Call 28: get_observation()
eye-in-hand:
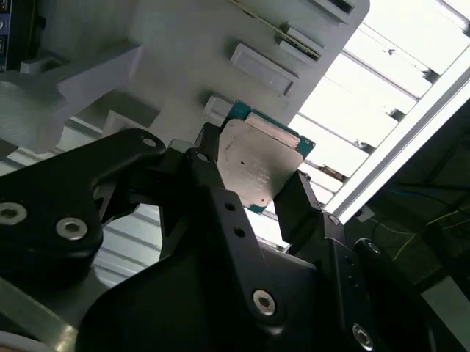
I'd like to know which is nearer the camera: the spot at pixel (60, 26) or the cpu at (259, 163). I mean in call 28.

cpu at (259, 163)

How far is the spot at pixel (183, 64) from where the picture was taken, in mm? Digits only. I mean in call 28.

243

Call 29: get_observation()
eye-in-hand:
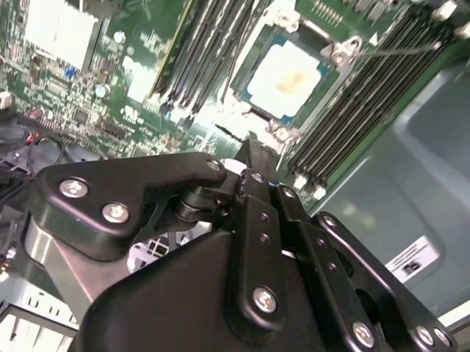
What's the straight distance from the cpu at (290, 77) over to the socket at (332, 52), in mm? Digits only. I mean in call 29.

33

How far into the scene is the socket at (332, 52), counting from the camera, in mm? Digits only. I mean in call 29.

205

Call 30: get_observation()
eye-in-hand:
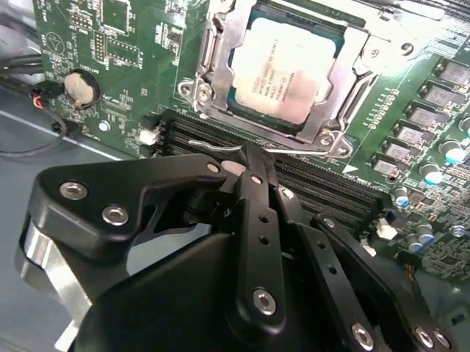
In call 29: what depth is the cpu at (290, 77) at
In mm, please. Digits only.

212

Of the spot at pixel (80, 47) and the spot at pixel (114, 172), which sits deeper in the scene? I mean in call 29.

spot at pixel (80, 47)

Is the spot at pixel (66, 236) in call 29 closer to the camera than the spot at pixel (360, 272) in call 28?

yep

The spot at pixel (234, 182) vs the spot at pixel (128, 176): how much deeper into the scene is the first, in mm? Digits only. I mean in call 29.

41

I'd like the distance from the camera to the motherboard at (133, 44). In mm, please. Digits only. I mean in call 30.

159

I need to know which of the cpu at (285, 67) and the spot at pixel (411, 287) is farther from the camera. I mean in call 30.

spot at pixel (411, 287)

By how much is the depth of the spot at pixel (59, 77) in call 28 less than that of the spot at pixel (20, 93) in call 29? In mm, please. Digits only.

102

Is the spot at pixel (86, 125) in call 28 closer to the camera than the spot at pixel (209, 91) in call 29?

nope

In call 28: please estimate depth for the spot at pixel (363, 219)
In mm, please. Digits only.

1316

